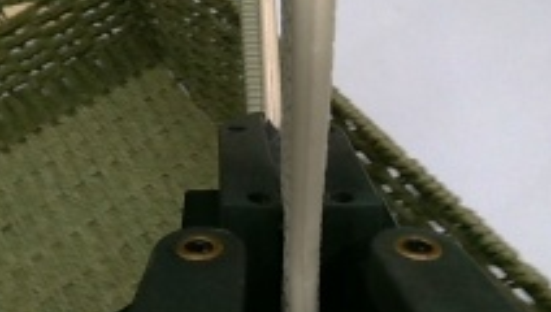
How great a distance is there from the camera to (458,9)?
42.6 centimetres

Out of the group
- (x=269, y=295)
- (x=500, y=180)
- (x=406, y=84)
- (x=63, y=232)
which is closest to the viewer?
(x=269, y=295)

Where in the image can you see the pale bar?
(305, 9)

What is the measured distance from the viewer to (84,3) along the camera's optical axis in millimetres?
354

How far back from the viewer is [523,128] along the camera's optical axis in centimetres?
37.1

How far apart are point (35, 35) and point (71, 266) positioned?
0.149 m

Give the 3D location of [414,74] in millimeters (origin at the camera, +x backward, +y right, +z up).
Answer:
(-391, 94, 56)

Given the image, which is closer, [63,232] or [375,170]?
[375,170]

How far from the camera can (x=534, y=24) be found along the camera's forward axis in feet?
1.375

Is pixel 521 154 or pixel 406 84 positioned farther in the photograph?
pixel 406 84

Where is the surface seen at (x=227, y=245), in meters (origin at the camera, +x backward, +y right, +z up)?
(-0.077, -0.007, -0.012)

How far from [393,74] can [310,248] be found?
1.084ft

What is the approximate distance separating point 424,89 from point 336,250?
1.035 ft

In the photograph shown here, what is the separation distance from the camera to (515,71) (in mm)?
396

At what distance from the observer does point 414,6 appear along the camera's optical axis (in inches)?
16.75

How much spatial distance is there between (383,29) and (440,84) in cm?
5.9

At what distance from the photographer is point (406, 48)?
0.403m

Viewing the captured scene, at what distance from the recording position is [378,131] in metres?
0.224
